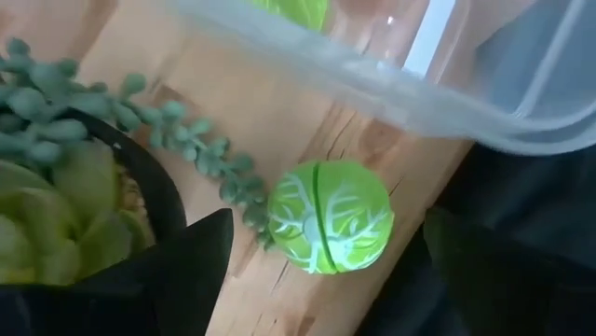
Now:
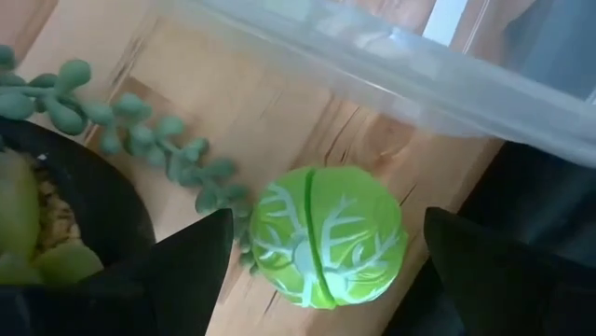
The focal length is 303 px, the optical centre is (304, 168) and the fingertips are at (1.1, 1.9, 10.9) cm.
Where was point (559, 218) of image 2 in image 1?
[514, 207]
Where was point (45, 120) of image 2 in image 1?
[110, 119]
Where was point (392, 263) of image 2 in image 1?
[382, 233]
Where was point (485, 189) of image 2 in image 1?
[458, 182]
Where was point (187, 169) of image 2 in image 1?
[213, 163]
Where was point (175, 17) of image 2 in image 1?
[203, 38]
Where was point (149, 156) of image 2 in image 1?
[184, 151]
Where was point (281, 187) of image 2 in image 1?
[294, 174]
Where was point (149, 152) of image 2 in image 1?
[184, 149]
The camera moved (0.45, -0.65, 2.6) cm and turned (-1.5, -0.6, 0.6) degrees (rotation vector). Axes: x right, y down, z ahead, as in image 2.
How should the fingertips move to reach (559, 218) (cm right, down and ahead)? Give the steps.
Match in image 1: (514, 207)
Lens distortion: small
Corrected for the turn = (514, 207) rotated by (1.5, 0.6, -0.6) degrees = (518, 197)
Shift in x = 518 - 559 = -41 px
Pixels from centre = 518 - 304 = 214 px
Depth = (focal length * move right - pixels from centre * move ahead) / shift = (303 * 0.45 - 214 * 2.6) / (-41) = (136.35 - 556.4) / (-41) = -420.05 / (-41) = 10.2 cm
Right of the camera = (x - centre x) * depth / focal length = (559 - 304) * 10.2 / 303 = 8.6 cm
Down from the camera = (y - centre y) * depth / focal length = (218 - 168) * 10.2 / 303 = 1.7 cm
From the fingertips = (right, down, depth) - fingertips = (8.6, 1.7, 10.2) - (1.1, 1.9, 10.9) = (7.5, -0.2, -0.7) cm
Between the fingers? no
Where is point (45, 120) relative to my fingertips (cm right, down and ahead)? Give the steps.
Match in image 1: (110, 119)
Lens distortion: small
Corrected for the turn = (110, 119) rotated by (1.5, 0.6, -0.6) degrees = (113, 113)
Shift in x = 113 - 45 = 68 px
Pixels from centre = 113 - 304 = -191 px
Depth = (focal length * move right - pixels from centre * move ahead) / shift = (303 * 0.45 - (-191) * 2.6) / 68 = (136.35 - (-496.6)) / 68 = 632.95 / 68 = 9.3 cm
Right of the camera = (x - centre x) * depth / focal length = (45 - 304) * 9.3 / 303 = -7.9 cm
Down from the camera = (y - centre y) * depth / focal length = (120 - 168) * 9.3 / 303 = -1.5 cm
From the fingertips = (right, down, depth) - fingertips = (-7.9, -1.5, 9.3) - (1.1, 1.9, 10.9) = (-9.0, -3.4, -1.6) cm
Between the fingers? no
